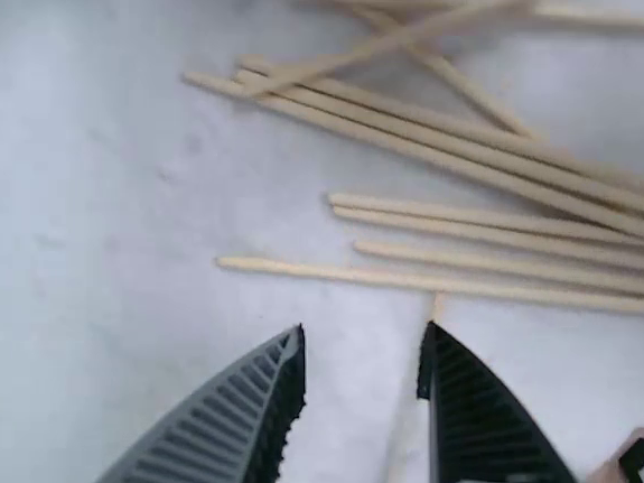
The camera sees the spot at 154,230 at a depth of 21.1 centimetres.
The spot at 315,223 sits 19.6 centimetres from the camera.
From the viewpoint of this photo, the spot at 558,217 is 17.6 centimetres away.
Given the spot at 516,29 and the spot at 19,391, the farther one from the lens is the spot at 19,391.
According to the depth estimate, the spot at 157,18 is 19.4 centimetres from the camera.
